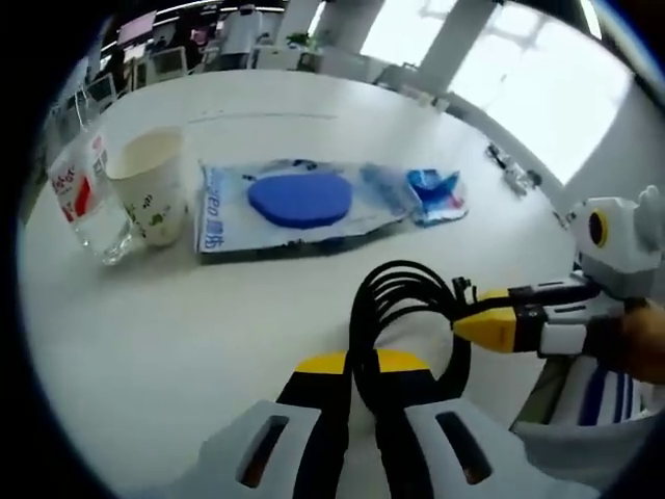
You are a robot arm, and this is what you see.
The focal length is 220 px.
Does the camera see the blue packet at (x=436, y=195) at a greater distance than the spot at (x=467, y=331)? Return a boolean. true
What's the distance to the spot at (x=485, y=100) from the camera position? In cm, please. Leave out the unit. 159
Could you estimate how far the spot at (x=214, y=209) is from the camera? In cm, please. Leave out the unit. 16
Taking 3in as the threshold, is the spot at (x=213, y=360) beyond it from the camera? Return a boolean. true
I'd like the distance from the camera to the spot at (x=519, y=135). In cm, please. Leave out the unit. 145
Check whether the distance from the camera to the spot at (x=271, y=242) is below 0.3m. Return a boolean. true
